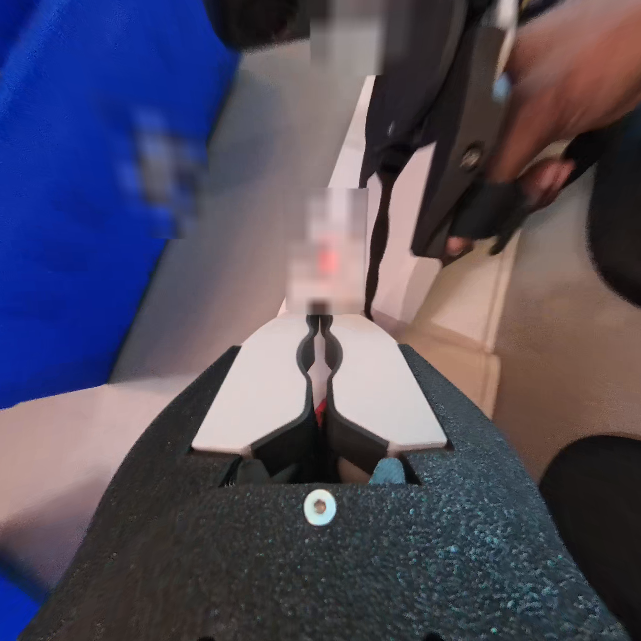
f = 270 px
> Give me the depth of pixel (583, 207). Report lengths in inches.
6.7 in
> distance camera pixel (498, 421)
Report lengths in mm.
150 mm
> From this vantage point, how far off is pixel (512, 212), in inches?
4.5 in
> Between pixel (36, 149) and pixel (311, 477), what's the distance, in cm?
18.4 cm
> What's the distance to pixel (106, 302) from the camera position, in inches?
5.8 in
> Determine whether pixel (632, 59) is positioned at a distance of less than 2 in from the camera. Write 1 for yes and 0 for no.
0
